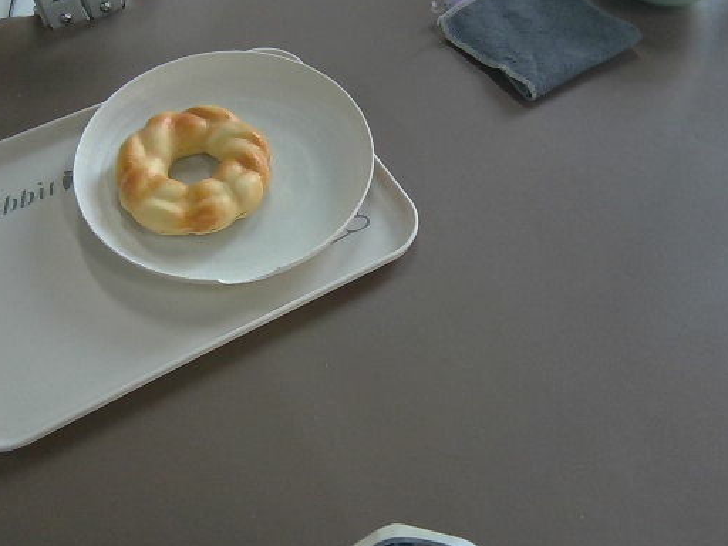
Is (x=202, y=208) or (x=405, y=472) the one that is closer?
(x=405, y=472)

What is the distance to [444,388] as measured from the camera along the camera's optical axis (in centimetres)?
39.6

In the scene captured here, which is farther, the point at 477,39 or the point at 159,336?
the point at 477,39

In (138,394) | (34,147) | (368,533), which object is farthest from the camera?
(34,147)

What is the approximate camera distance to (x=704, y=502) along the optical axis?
0.364m

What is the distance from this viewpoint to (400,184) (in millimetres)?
478

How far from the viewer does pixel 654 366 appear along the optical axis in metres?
0.407

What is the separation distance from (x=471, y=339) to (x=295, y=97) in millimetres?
227

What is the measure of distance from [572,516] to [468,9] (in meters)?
0.414

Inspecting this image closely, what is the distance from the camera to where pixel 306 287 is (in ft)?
1.400

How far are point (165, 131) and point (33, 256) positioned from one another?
0.119 m

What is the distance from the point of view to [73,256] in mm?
435

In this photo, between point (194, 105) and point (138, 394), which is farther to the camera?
point (194, 105)

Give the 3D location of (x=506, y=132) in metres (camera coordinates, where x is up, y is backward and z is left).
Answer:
(0.107, -0.505, -0.109)

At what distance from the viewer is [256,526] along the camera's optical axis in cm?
35.3

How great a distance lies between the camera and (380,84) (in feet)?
1.737

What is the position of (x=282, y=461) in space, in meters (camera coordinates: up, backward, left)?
(-0.106, -0.371, 0.046)

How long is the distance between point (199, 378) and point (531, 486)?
0.661ft

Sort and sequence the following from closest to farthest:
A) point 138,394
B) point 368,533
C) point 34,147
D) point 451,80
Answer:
point 368,533 < point 138,394 < point 34,147 < point 451,80

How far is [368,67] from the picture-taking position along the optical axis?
0.539 meters

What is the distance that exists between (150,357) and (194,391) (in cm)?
3.5

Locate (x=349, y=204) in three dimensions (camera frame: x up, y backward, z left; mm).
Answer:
(47, -448, 10)

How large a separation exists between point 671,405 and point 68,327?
14.55 inches
